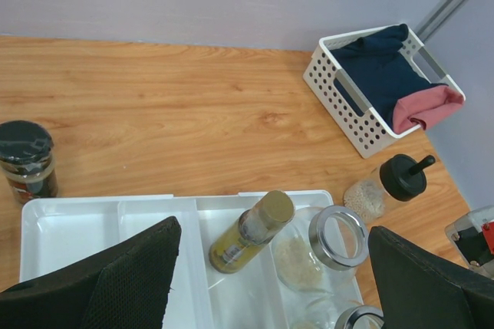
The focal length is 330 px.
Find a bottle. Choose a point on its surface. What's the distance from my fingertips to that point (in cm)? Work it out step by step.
Where the fingertips would meet: at (275, 228), depth ≈ 14.9 cm
Bottle: at (243, 241), depth ≈ 30.6 cm
Ahead = object depth - fingertip depth = 30.6 - 14.9 = 15.7 cm
Right of the fingertips ≈ -3.1 cm
Down from the fingertips ≈ 3.1 cm
Total distance = √(ahead² + right² + down²) = √(15.7² + (-3.1)² + 3.1²) = 16.3 cm
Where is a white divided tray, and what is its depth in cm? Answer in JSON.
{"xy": [225, 307], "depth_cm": 36.8}
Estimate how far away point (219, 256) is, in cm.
35.4
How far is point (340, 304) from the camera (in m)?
0.425
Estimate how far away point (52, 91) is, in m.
0.397
